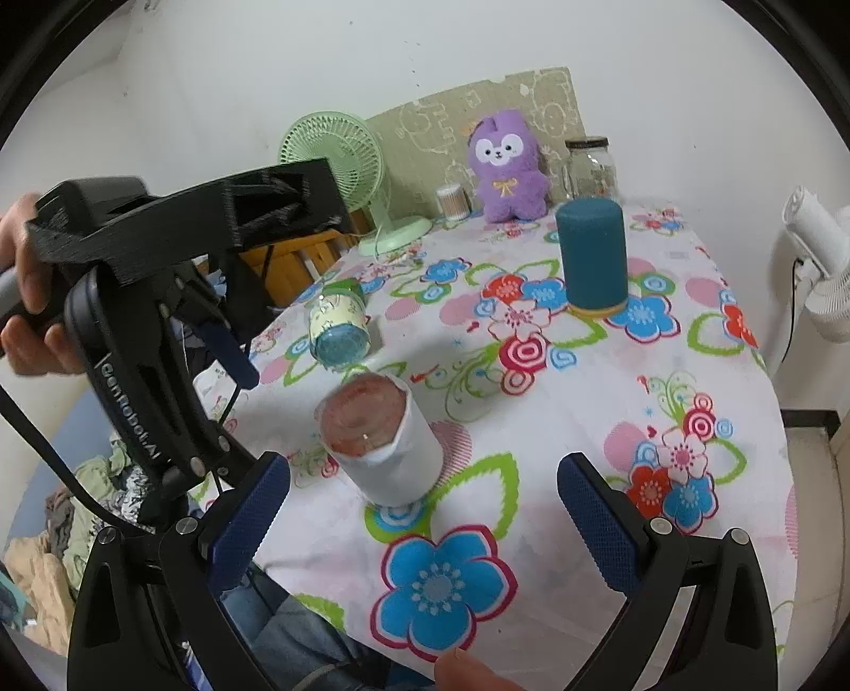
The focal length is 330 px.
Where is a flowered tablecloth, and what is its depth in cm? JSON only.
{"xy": [611, 425], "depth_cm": 19.9}
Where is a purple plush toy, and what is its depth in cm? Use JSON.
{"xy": [507, 170], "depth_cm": 48.6}
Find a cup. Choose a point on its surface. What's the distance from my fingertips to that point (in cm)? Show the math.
Where the fingertips would meet: pixel (425, 453), depth ≈ 12.9 cm
Cup: pixel (340, 324), depth ≈ 32.8 cm
Ahead = object depth − fingertip depth = 32.8 − 12.9 = 19.9 cm
Right of the fingertips ≈ -8.6 cm
Down from the fingertips ≈ -7.6 cm
Straight-line distance = √(ahead² + right² + down²) = √(19.9² + (-8.6)² + (-7.6)²) = 23.0 cm
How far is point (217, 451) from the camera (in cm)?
10.4
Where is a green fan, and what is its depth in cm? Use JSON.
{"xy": [340, 154], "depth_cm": 47.6}
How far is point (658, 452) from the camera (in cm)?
16.9
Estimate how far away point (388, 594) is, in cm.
16.5
